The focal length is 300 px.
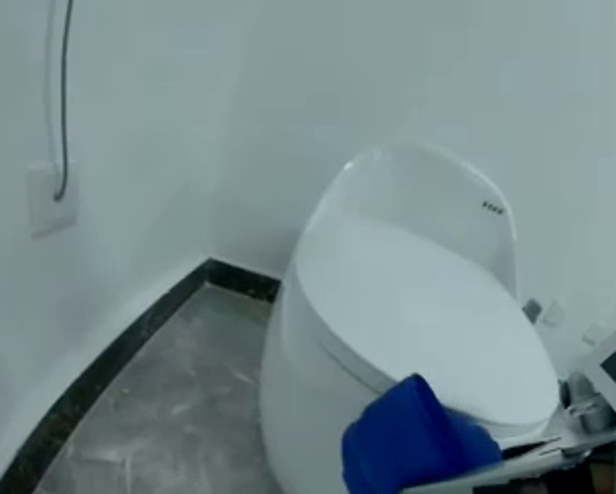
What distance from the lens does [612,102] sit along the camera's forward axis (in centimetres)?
71.5

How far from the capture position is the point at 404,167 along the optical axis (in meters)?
0.613

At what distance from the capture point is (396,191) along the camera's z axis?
617mm

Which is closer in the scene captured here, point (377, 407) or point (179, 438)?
point (377, 407)

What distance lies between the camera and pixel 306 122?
36.73 inches

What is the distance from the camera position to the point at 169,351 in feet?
2.458

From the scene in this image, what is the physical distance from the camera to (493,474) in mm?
95

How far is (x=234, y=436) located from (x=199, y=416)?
9.0 centimetres

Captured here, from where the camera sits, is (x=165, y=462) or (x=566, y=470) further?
(x=165, y=462)

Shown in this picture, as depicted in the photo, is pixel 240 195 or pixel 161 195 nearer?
pixel 161 195

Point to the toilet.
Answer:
[323,381]

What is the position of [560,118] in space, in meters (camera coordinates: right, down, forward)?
(0.734, -0.463, 0.778)

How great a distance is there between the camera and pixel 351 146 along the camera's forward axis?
36.50 inches

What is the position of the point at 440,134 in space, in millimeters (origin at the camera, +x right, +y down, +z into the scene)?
(369, -349, 871)

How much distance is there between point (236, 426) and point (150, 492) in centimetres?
22.4

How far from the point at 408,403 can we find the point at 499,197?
58.9 centimetres

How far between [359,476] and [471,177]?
61.7 centimetres

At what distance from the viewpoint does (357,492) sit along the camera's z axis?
144 mm
